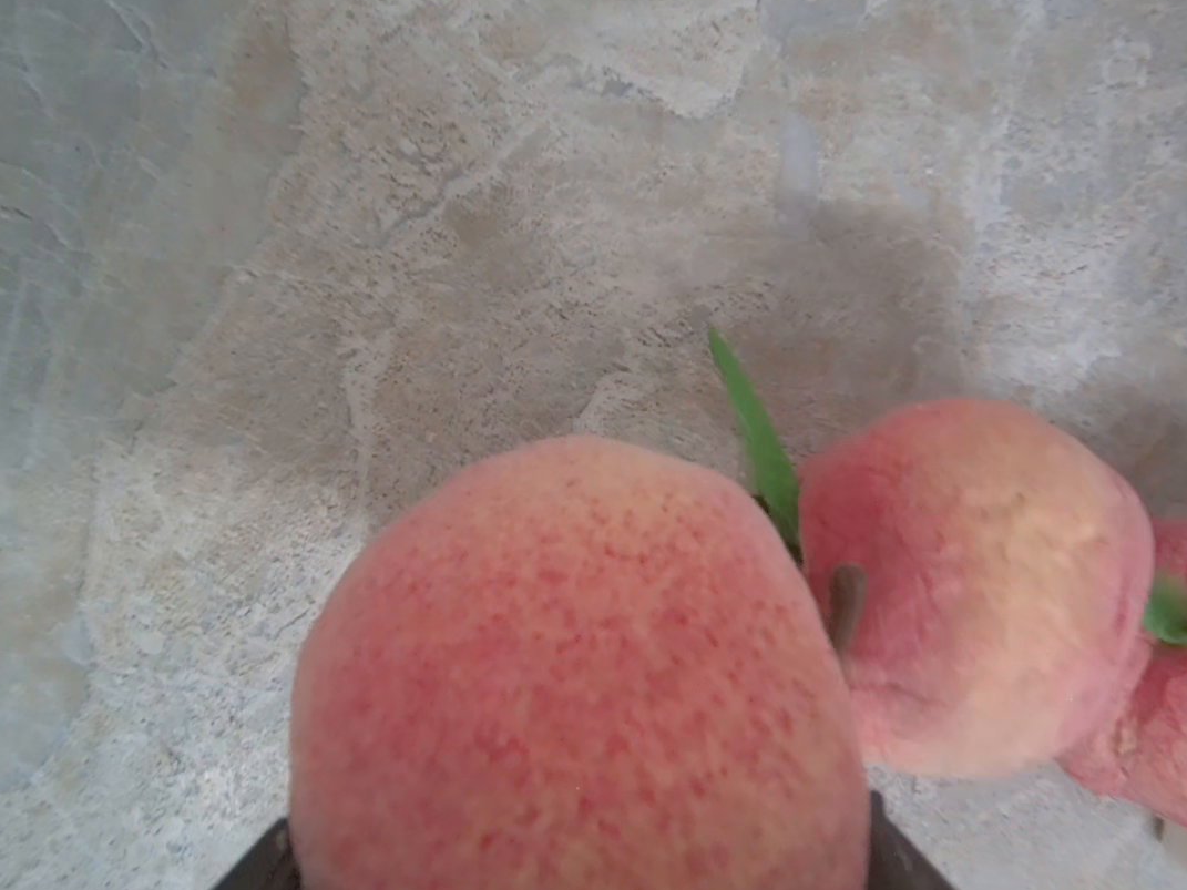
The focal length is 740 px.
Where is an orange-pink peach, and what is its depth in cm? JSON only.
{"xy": [580, 818], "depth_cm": 6.8}
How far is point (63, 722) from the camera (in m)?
0.142
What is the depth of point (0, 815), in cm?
14.1
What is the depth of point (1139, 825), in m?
0.208
